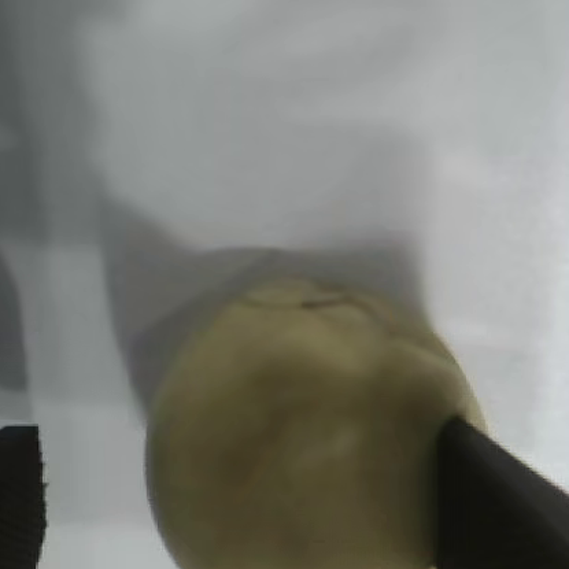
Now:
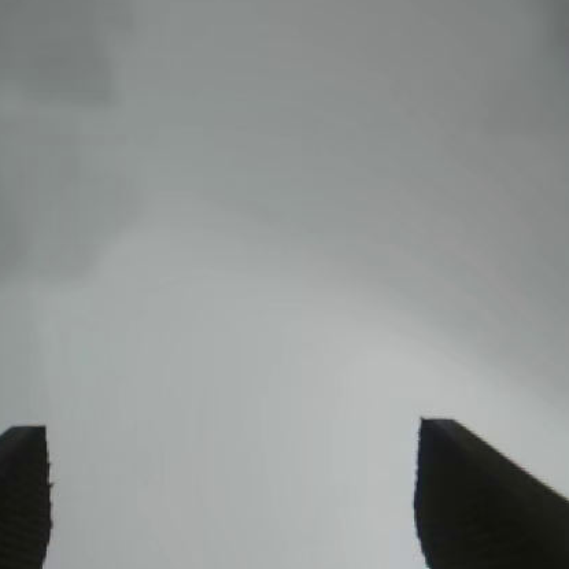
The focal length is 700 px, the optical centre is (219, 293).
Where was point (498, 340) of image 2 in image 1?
out of view
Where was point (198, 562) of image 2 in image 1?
out of view
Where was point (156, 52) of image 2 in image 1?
out of view
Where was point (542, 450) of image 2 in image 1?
out of view
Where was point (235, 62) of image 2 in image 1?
out of view
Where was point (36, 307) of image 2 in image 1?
out of view
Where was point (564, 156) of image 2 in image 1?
out of view
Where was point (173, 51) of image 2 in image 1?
out of view
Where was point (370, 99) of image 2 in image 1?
out of view
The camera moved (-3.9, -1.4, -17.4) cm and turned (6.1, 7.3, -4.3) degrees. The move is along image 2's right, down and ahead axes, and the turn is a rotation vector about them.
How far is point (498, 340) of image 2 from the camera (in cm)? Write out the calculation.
Same point in image 1: out of view, so can't triangulate
Depth: about 32.6 cm
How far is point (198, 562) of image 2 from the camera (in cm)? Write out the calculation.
Same point in image 1: out of view, so can't triangulate
Depth: about 33.5 cm
